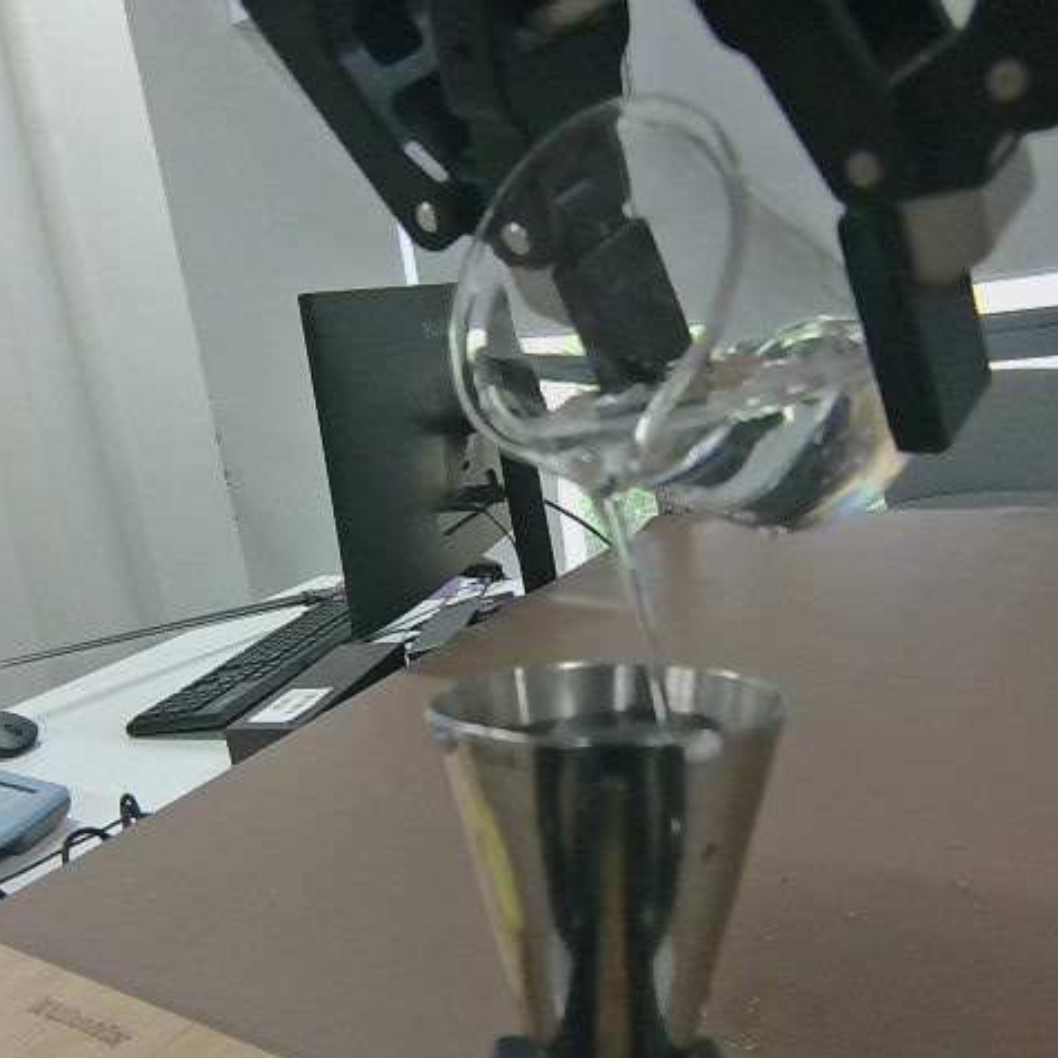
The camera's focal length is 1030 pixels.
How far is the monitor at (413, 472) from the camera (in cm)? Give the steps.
Actual span ≈ 31.4 cm
Edge pixels: (385, 290), (433, 593)
Span in pixels = √((433 - 385)² + (593 - 290)²) = 307 px
Distance from the camera = focal length × actual span / span in pixels = 1030 × 31.4 / 307 = 105.3 cm
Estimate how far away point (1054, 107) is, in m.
0.112
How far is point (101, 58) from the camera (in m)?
2.269
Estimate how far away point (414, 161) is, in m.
0.177
